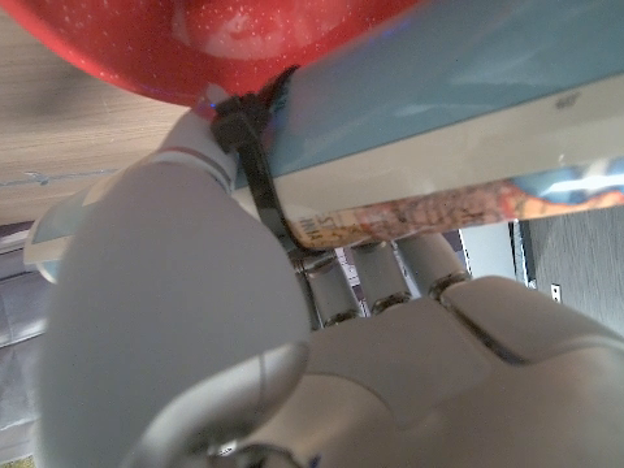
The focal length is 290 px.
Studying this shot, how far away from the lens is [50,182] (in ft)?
1.312

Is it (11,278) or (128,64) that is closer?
(128,64)

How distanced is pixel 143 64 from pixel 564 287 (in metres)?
2.274

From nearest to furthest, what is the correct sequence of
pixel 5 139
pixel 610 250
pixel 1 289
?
pixel 5 139
pixel 1 289
pixel 610 250

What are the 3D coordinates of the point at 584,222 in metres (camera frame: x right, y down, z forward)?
(1.438, -0.052, 1.590)

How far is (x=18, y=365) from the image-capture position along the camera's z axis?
56.8cm

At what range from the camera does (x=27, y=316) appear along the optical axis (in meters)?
0.580

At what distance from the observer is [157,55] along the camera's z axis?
0.148m

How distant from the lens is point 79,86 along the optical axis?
0.721ft

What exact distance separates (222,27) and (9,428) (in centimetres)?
83.9

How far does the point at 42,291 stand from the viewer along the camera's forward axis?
1.948 feet

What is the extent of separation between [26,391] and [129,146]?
0.581 meters

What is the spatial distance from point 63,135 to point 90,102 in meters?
0.080

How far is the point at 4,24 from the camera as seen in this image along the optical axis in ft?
0.513

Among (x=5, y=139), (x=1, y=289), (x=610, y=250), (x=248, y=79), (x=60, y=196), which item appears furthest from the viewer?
(x=610, y=250)

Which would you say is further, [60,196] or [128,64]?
[60,196]

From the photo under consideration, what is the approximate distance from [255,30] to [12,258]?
2.438 ft

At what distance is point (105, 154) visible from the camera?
34.9 centimetres

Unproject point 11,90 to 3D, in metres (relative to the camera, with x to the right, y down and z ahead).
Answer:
(-0.222, -0.097, 0.208)

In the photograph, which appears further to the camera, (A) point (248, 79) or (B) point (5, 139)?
(B) point (5, 139)

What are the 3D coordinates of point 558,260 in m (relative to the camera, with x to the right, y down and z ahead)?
(1.455, 0.147, 1.767)

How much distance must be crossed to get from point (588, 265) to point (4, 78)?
2.207m

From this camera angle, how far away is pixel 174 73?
0.511ft
